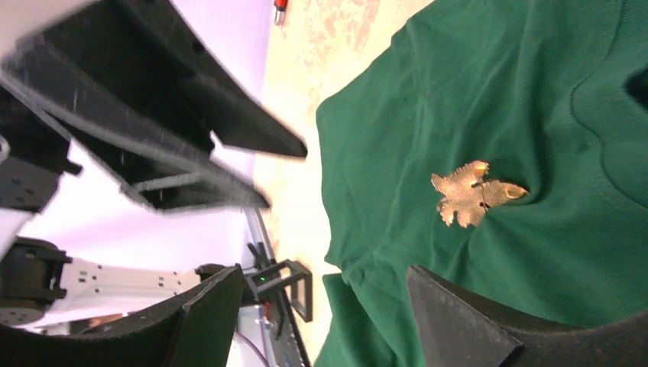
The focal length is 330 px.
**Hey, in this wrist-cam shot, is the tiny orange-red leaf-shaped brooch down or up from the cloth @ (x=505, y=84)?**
down

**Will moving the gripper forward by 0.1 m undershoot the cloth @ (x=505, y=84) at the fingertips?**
nope

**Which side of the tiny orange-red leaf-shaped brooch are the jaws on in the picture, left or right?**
left

